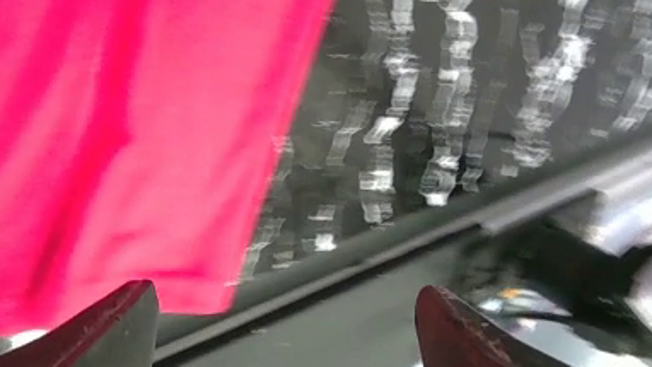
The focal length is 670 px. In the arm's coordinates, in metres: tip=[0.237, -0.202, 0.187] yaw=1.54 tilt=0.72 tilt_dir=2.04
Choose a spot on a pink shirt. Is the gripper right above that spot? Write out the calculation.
Pink shirt: at (69, 50)
Going straight down, the gripper lands at: (26, 76)
Offset right in the picture ≈ 0.020 m
Offset up in the picture ≈ 0.008 m
Picture right, in the arm's axes = (cos(yaw), sin(yaw)) = (cos(1.54), sin(1.54)) = (0.031, 1.000)
Picture up, in the arm's axes = (-sin(yaw), cos(yaw)) = (-1.000, 0.031)
Move = offset right · picture right + offset up · picture up = 0.020 · (0.031, 1.000) + 0.008 · (-1.000, 0.031) = (-0.007, 0.020) m
New position = tip + move = (0.237, -0.202) + (-0.007, 0.020) = (0.230, -0.182) m
Length of the move = √((-0.007)² + 0.020²) = 0.021 m
Lined up (within 0.02 m)? 0.021 ≥ 0.02, so no
